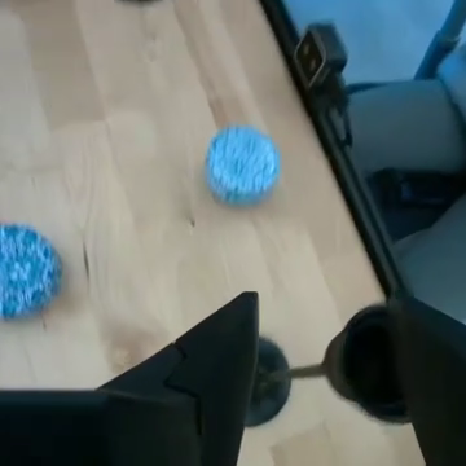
For alignment with the small round blue patterned tin at (4, 266), the direction of travel is left.
The small round blue patterned tin at (4, 266) has a depth from the camera of 0.279 m.
